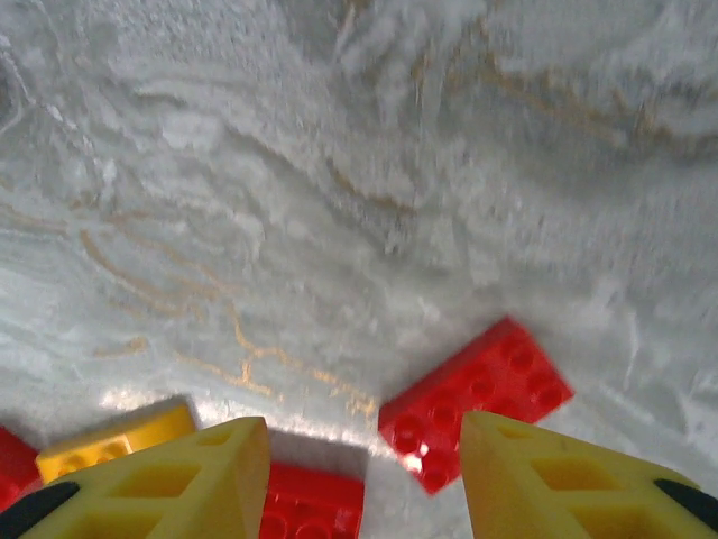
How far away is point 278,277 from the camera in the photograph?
0.566 feet

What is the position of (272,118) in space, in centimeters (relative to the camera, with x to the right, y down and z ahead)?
(-3.4, -5.8, 16.7)

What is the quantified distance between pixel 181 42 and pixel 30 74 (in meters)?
0.063

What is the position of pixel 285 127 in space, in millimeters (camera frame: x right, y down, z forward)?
(-29, -55, 167)

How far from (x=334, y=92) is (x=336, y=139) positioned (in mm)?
18

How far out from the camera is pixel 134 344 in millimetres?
179

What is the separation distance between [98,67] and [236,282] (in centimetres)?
10.0

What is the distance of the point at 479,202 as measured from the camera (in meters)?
0.165

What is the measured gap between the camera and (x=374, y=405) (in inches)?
6.86

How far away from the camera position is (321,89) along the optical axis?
0.165 meters

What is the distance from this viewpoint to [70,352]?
7.11 inches

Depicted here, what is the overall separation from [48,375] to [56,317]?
1.00 inches

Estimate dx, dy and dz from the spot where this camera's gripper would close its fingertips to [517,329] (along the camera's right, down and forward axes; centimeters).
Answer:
(5.4, -1.5, 5.9)

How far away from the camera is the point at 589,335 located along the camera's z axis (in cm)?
16.6

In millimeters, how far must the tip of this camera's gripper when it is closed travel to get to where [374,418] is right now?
85

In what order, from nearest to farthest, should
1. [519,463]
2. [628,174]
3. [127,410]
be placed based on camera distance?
[519,463] → [628,174] → [127,410]

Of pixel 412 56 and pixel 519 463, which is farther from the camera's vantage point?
pixel 412 56

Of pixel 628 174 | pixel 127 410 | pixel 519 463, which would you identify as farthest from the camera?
pixel 127 410

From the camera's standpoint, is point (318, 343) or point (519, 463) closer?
point (519, 463)

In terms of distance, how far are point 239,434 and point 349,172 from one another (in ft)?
0.365

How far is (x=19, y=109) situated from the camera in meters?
0.173

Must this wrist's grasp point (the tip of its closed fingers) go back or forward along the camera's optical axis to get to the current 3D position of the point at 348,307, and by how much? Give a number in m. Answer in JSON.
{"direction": "forward", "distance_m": 0.078}

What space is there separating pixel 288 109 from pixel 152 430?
0.442ft

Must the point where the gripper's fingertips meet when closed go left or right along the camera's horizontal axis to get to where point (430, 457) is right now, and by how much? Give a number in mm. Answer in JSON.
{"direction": "right", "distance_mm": 24}

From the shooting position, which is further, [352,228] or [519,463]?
[352,228]

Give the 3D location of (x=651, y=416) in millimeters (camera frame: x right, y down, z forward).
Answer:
(112, 56, 167)

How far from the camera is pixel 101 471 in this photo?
68mm
